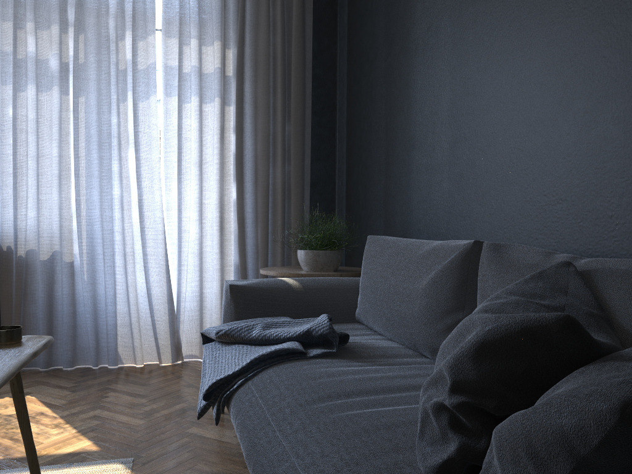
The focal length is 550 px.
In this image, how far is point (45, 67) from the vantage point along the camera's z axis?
311cm

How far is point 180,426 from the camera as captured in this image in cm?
227

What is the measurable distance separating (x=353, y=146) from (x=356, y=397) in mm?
2371

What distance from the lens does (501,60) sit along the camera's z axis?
195 cm

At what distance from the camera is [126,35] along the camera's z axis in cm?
327

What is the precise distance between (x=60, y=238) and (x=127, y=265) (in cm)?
41

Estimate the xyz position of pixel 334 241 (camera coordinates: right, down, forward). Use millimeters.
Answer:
(97, -24, 2818)

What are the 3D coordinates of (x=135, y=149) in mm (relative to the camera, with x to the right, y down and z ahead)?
(-1066, -567, 3231)

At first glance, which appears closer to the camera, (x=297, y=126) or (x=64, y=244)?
(x=64, y=244)

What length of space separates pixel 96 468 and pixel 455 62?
6.72ft

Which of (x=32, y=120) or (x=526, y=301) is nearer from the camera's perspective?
(x=526, y=301)

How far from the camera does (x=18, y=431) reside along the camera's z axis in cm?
219

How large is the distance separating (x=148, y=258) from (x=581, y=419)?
2.99m

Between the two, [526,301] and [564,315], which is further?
[526,301]

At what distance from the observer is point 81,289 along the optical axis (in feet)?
10.6

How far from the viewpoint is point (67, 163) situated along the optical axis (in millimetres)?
3145

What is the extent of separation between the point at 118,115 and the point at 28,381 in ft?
5.10

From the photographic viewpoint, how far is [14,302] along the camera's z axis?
3096 mm

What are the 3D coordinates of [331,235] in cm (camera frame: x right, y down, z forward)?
(8, -5, 279)

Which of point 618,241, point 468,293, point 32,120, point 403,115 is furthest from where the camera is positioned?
point 32,120

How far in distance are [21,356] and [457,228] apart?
165cm

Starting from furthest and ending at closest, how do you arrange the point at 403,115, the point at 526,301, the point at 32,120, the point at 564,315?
the point at 32,120 → the point at 403,115 → the point at 526,301 → the point at 564,315

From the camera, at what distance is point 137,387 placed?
2819mm
